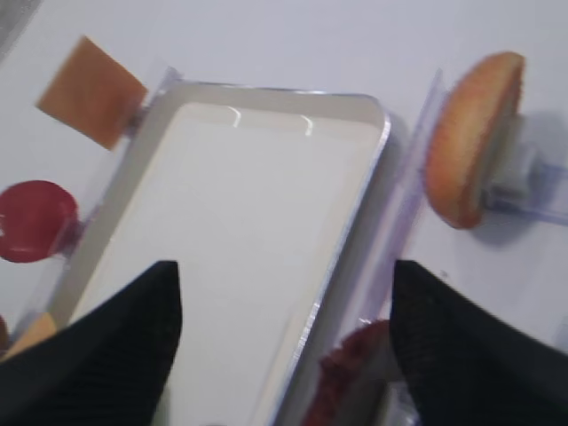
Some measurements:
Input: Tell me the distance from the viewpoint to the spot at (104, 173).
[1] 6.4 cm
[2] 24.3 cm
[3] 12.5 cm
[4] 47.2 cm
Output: 4
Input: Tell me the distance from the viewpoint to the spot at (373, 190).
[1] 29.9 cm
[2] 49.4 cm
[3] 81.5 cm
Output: 1
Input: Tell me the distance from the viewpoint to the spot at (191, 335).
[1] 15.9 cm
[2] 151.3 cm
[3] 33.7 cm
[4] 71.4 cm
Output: 3
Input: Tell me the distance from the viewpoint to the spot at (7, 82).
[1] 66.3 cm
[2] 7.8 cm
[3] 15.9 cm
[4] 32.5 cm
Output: 1
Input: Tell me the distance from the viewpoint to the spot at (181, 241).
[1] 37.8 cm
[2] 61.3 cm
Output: 1
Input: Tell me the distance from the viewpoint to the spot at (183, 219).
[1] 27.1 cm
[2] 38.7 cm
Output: 2
